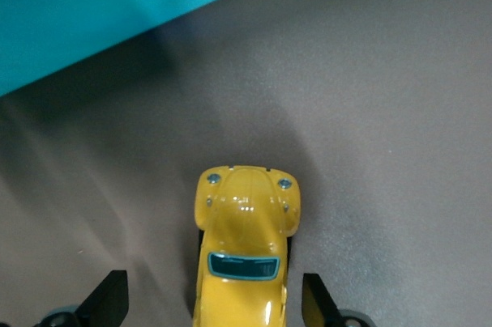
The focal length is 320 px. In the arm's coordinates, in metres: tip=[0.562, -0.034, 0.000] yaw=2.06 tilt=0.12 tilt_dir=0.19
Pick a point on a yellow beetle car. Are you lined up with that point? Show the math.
Yellow beetle car: pixel (246, 218)
Where the gripper would land: (215, 292)
Error right in the image ~ 0.017 m
Error up in the image ~ 0.049 m
Image right, in the arm's axes = (cos(yaw), sin(yaw)) = (cos(2.06), sin(2.06)) = (-0.470, 0.883)
Image up, in the arm's axes = (-sin(yaw), cos(yaw)) = (-0.883, -0.470)
Move = error right * image right + error up * image up = 0.017 * (-0.470, 0.883) + 0.049 * (-0.883, -0.470) = (-0.051, -0.008) m
Target = tip + move = (0.562, -0.034) + (-0.051, -0.008) = (0.511, -0.042) m
Distance to move = sqrt((-0.051)**2 + (-0.008)**2) = 0.052 m
Lined up (within 0.02 m)? 0.052 >= 0.02, so no
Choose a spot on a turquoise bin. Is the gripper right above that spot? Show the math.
Turquoise bin: pixel (70, 24)
Where the gripper would land: (215, 292)
Error right in the image ~ -0.047 m
Error up in the image ~ 0.126 m
Image right, in the arm's axes = (cos(yaw), sin(yaw)) = (cos(2.06), sin(2.06)) = (-0.470, 0.883)
Image up, in the arm's axes = (-sin(yaw), cos(yaw)) = (-0.883, -0.470)
Move = error right * image right + error up * image up = -0.047 * (-0.470, 0.883) + 0.126 * (-0.883, -0.470) = (-0.089, -0.101) m
Target = tip + move = (0.562, -0.034) + (-0.089, -0.101) = (0.473, -0.135) m
Distance to move = sqrt((-0.089)**2 + (-0.101)**2) = 0.135 m
Lined up (within 0.02 m)? 0.135 >= 0.02, so no
